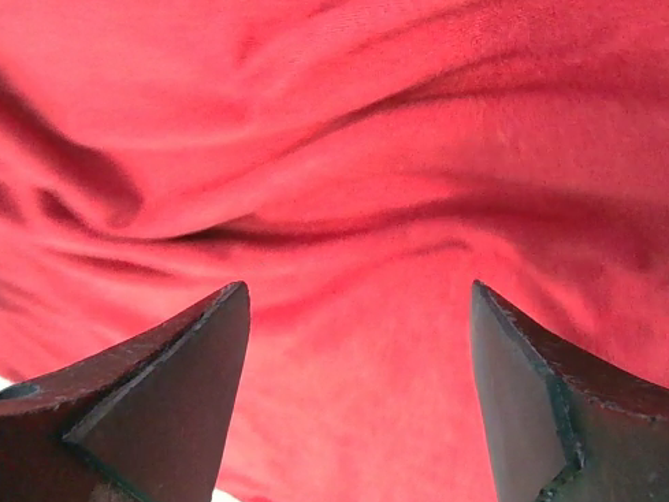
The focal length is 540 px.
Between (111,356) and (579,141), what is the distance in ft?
0.400

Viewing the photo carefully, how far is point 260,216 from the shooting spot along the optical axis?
218 millimetres

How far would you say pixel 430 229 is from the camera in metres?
0.179

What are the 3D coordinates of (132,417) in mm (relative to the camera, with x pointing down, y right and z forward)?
(25, -30, 83)

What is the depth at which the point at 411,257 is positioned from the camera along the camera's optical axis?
0.190m

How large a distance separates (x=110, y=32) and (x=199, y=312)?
14.0 cm

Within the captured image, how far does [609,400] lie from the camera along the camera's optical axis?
69mm

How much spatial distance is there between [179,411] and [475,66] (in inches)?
4.37

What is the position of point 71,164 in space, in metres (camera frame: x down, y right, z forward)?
(-0.040, -0.122, 0.257)

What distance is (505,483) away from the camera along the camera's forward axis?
10.6 centimetres

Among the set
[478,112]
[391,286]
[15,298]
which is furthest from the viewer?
[15,298]

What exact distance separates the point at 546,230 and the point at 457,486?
0.483 feet

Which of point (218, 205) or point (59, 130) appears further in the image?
point (59, 130)

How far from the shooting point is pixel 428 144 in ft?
0.530

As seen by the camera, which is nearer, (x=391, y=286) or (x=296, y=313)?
(x=391, y=286)

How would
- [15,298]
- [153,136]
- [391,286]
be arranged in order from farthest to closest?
[15,298] → [153,136] → [391,286]

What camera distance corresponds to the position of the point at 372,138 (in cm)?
17.1

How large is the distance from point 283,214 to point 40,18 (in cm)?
12.8

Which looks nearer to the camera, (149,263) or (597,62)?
(597,62)

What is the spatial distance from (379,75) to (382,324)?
0.101m

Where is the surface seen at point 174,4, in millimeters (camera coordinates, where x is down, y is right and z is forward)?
(-84, -55, 183)

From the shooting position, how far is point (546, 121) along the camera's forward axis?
140 mm

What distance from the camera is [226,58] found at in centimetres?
18.4
